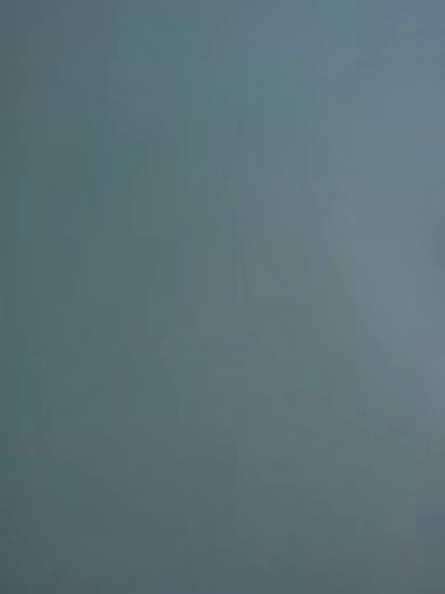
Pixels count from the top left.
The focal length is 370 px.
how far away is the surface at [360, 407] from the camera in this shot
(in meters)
About 0.115 m

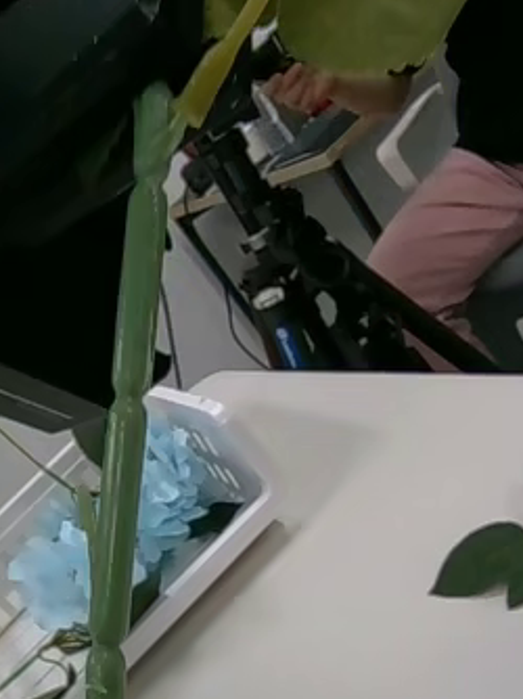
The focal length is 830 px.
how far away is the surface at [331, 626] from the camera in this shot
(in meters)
About 0.576 m

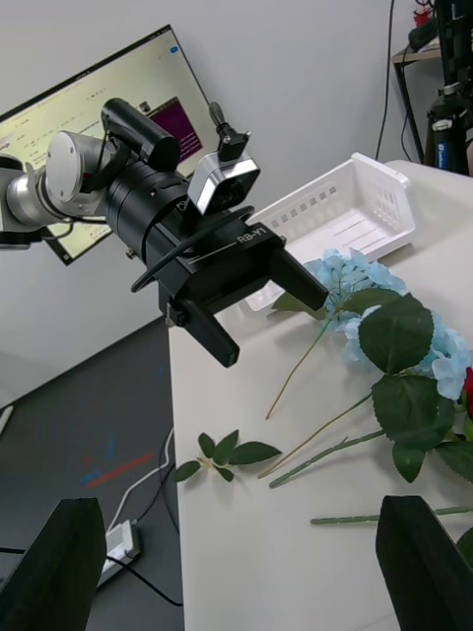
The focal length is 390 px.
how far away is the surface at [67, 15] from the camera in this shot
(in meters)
About 1.849 m

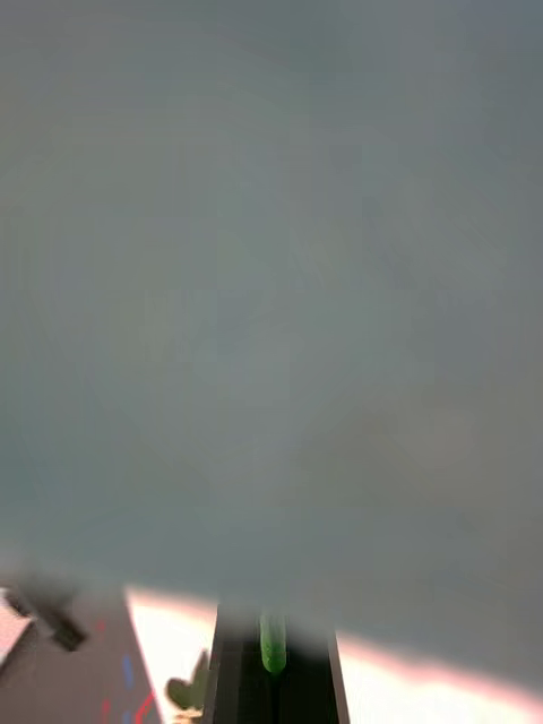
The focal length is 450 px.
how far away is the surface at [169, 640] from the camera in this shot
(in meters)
About 0.586 m

